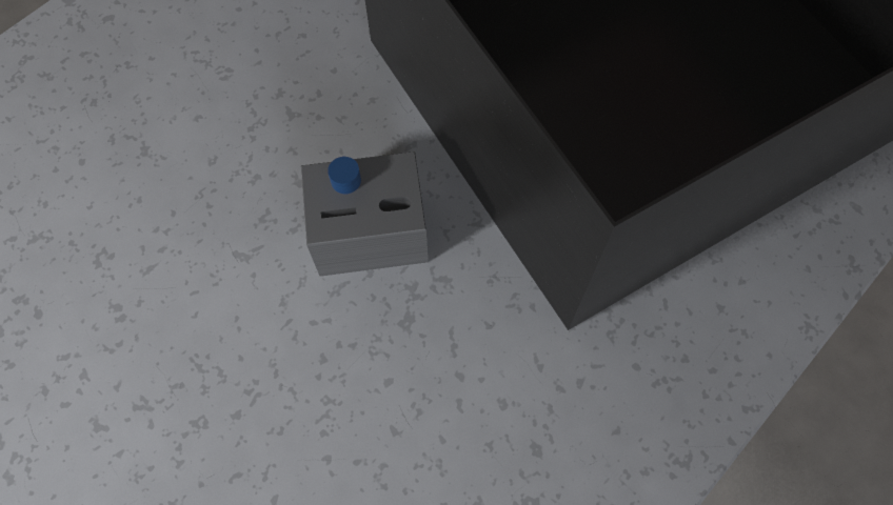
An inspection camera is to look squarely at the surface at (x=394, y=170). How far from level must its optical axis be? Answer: Roughly 90 degrees.
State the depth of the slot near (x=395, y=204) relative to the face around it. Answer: Roughly 1.3 centimeters.
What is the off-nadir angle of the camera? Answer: Roughly 23 degrees.
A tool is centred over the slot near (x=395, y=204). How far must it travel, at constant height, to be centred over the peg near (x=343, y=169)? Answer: Roughly 3.3 centimeters.
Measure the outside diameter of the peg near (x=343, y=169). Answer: Roughly 1.8 centimeters.
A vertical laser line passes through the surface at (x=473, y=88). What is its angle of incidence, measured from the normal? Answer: Roughly 90 degrees.
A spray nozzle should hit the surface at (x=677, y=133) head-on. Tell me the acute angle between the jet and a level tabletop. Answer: Roughly 90 degrees.
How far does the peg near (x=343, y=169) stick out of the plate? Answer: Roughly 1.3 centimeters.
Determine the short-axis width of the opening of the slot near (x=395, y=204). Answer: Roughly 0.8 centimeters.
